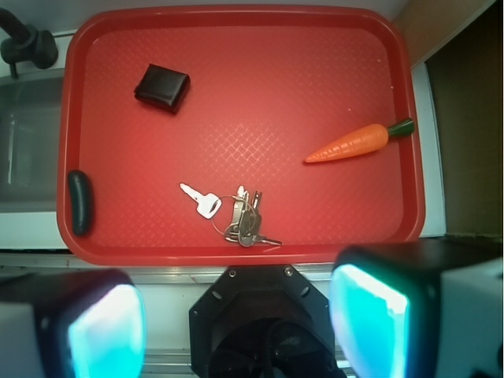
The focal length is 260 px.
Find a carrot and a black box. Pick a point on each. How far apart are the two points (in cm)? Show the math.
Carrot: pixel (353, 144), depth ≈ 28.4 cm
Black box: pixel (162, 87), depth ≈ 28.4 cm
Difference across the image ≈ 22.0 cm
Depth difference = 28.4 − 28.4 = 0.0 cm
Total distance = √(difference across the image² + depth difference²) = √(22.0² + 0.0²) = 22.0 cm
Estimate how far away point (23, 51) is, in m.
0.278
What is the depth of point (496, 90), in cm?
22.3
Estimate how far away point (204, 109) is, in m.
0.304
